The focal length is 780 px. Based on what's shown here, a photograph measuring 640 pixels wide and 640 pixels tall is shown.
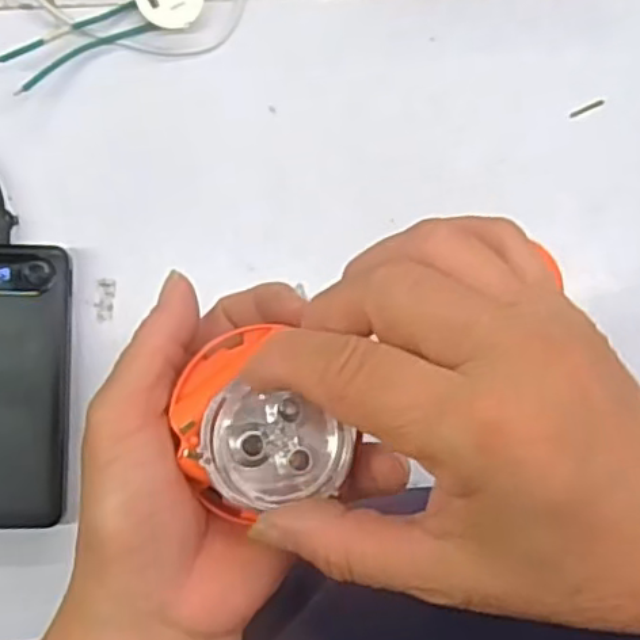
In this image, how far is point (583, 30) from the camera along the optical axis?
20.66 inches

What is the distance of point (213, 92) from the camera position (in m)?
0.470

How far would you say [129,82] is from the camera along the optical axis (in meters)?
0.464

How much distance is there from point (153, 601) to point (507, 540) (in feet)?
0.356

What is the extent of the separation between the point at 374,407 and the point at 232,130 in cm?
31.6

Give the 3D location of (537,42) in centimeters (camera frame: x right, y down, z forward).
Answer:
(14.0, -18.2, 52.0)

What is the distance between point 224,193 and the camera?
0.466m

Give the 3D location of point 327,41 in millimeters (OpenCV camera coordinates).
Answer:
(3, -174, 485)

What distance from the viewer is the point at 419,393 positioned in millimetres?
192

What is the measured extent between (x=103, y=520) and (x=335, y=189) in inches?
11.51

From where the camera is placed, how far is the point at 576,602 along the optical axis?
204mm

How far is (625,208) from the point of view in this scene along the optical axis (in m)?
0.524

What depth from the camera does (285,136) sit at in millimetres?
476

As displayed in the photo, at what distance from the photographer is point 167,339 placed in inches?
10.18

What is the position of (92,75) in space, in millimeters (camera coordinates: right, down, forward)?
(-138, -148, 459)
